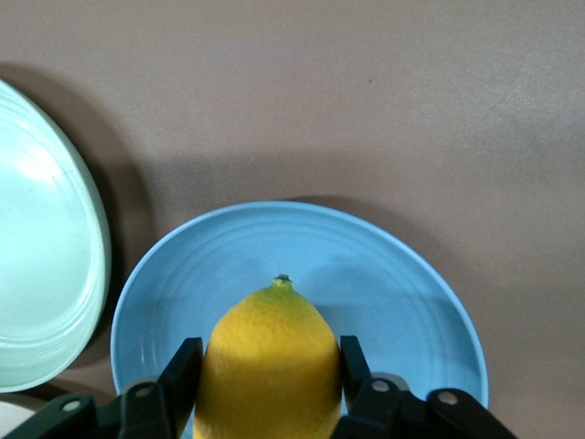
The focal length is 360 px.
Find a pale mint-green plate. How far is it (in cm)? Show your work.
Position in the image: (56, 255)
Endpoints: (55, 124), (55, 375)
Span in the image = 375 - 124 = 251 px
Real span ≈ 15.4 cm
Distance from the camera = focal length * real span / span in the image = 360 * 15.4 / 251 = 22.1 cm
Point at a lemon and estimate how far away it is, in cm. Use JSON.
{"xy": [271, 380], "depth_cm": 12.4}
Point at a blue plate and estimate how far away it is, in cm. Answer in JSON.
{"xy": [375, 290], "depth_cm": 17.8}
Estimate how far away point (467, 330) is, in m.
0.164
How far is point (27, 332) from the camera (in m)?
0.232
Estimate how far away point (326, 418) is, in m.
0.128
